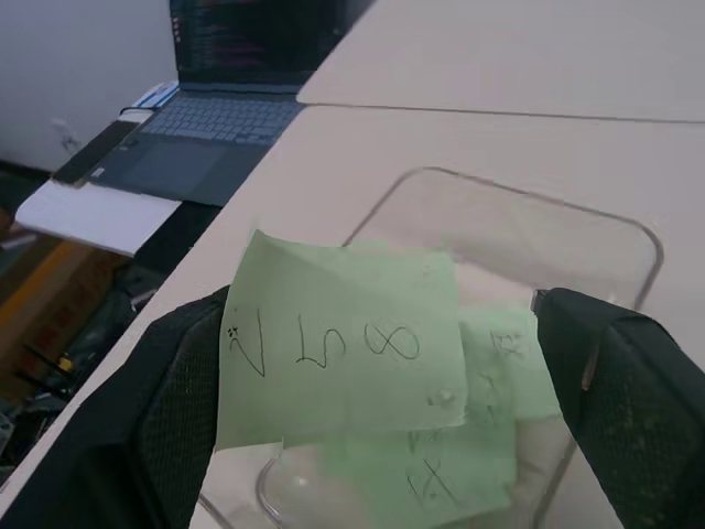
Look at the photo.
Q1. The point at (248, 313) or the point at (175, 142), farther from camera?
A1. The point at (175, 142)

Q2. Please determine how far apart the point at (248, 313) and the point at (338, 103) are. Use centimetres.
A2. Roughly 39.1 centimeters

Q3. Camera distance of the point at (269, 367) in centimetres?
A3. Roughly 8.7 centimeters

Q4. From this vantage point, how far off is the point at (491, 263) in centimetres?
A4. Roughly 26.1 centimeters

